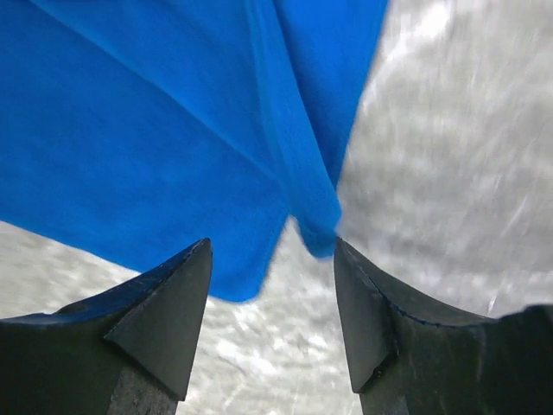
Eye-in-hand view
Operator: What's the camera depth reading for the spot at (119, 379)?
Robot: 6.8 centimeters
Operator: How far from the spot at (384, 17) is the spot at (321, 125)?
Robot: 7.1 centimeters
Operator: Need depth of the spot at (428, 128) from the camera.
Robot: 20.8 centimeters
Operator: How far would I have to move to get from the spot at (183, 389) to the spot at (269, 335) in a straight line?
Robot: 14.8 centimeters
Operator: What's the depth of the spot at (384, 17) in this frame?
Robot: 19.7 centimeters
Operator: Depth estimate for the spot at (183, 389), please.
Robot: 10.9 centimeters
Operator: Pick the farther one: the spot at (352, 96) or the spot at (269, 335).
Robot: the spot at (269, 335)
